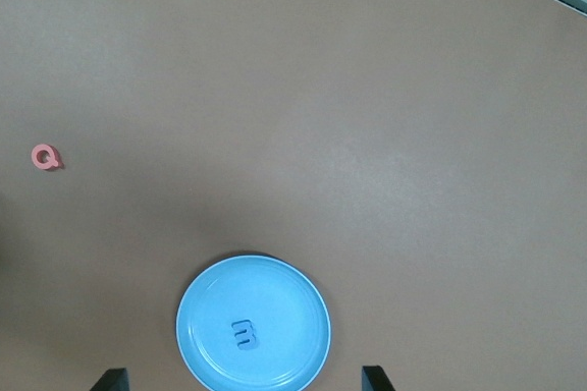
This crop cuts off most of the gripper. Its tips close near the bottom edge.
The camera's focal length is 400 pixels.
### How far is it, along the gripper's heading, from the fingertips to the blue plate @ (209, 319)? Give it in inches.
13.6 inches

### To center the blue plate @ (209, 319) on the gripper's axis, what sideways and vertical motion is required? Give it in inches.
left: 2.7 inches / down: 3.9 inches

